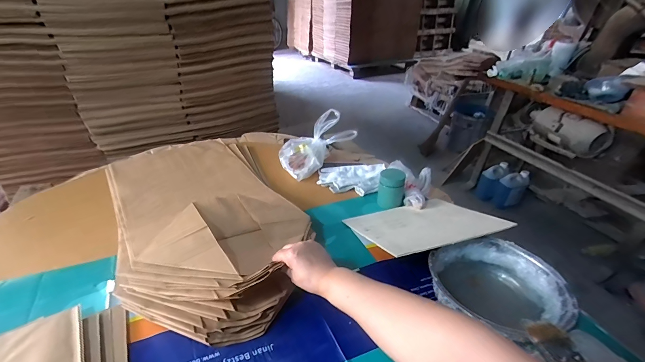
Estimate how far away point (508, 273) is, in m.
0.51
